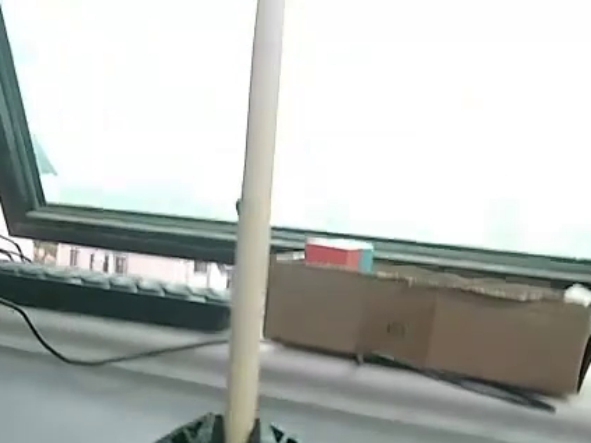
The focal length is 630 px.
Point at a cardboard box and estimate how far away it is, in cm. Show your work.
Location: (491, 330)
Edge pixels: (428, 366), (438, 275)
Span in the image = sqrt((438 - 428)^2 + (366 - 275)^2) = 92 px
Physical span ≈ 5.4 cm
Depth = focal length * physical span / span in the image = 630 * 5.4 / 92 = 37.0 cm
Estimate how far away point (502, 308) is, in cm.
34.3
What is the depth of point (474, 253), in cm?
76.0
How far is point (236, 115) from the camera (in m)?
0.79
